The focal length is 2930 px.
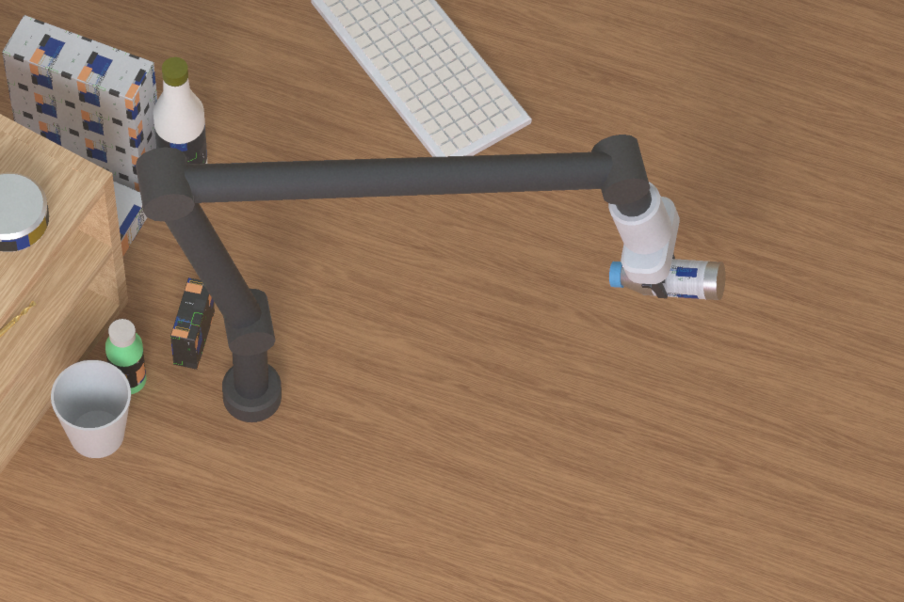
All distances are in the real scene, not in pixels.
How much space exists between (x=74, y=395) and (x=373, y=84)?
0.58m

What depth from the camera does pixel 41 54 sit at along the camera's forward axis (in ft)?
11.17

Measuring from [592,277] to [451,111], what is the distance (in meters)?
0.28

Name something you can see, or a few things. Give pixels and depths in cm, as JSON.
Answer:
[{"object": "bottle", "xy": [126, 353], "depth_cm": 335.1}]

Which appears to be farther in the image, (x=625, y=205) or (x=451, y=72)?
(x=451, y=72)

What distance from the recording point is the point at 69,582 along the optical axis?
330.9cm

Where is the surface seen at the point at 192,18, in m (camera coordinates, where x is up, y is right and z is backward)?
(0.357, -0.327, -3.695)

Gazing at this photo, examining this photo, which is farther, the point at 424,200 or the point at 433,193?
the point at 424,200

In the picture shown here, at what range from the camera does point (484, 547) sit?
3.35 m

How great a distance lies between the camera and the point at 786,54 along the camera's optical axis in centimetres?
369.9

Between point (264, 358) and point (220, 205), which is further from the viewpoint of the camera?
point (220, 205)

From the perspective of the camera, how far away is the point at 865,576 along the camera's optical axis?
3.35 metres

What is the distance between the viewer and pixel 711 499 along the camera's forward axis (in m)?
3.39

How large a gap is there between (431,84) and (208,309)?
43.1 centimetres

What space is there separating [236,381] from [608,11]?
0.73m

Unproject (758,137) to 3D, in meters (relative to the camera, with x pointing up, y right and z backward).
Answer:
(0.203, 0.380, -3.635)

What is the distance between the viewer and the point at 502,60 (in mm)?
3679

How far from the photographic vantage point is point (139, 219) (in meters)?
3.52
